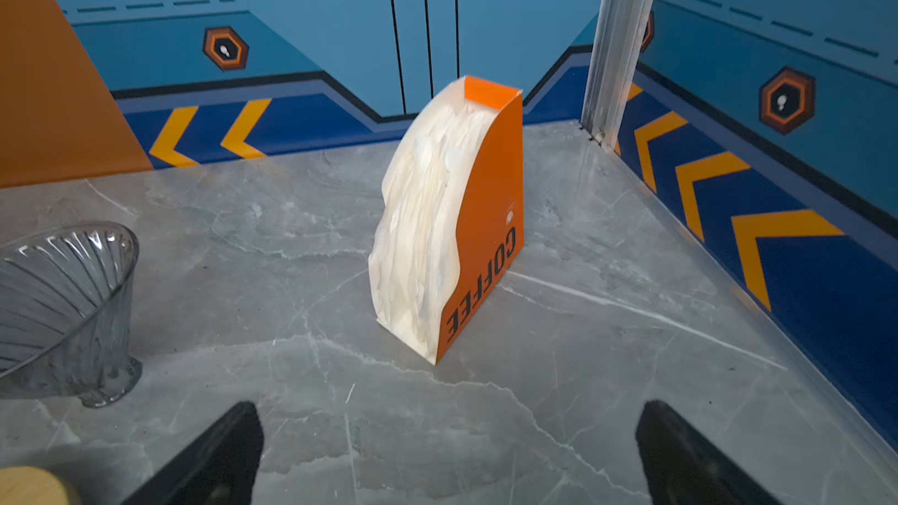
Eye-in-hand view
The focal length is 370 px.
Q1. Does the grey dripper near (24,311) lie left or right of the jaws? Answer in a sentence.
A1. For alignment with the grey dripper near (24,311), the direction of travel is left.

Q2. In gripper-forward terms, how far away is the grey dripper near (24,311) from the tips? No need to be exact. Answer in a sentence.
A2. To be level with the grey dripper near (24,311), the gripper must still advance 11cm.

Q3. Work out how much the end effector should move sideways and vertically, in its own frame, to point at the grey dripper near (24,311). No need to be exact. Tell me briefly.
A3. You'd move 25cm to the left and 6cm down.

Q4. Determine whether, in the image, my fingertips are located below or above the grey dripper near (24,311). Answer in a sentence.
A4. The fingertips appear below the grey dripper near (24,311) in the image.

